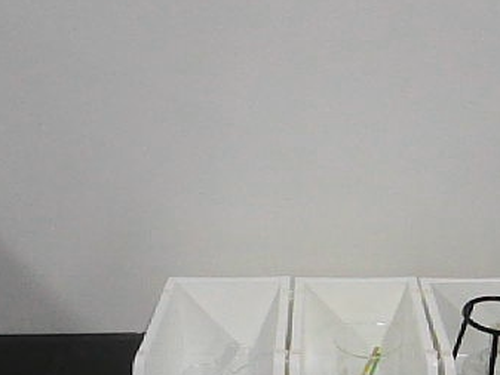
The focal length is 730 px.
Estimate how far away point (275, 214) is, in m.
0.947
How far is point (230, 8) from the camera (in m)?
0.842
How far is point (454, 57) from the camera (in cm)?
87.1
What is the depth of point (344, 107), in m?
0.895
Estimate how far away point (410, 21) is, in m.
0.853
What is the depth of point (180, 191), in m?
0.929
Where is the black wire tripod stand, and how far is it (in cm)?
(466, 312), 92.1 cm
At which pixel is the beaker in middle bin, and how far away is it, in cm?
(364, 353), 93.8 cm
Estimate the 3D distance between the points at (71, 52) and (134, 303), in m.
0.331
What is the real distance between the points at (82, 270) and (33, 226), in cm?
8.4
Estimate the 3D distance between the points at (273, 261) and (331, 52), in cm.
28.3
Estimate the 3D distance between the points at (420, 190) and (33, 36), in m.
0.501
